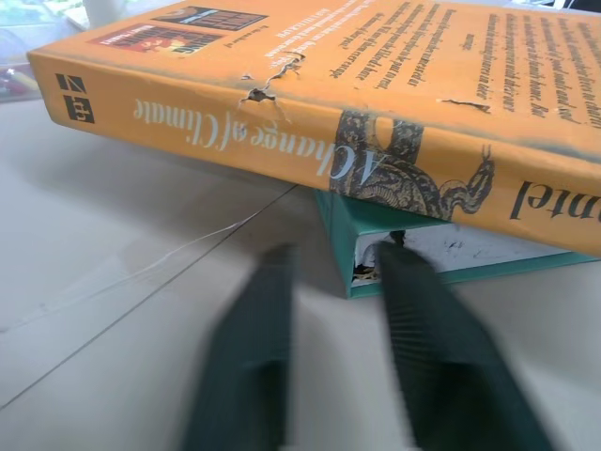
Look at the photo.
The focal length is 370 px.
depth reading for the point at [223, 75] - 10.9 centimetres
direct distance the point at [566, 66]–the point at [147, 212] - 16.8 centimetres
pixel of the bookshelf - not in view
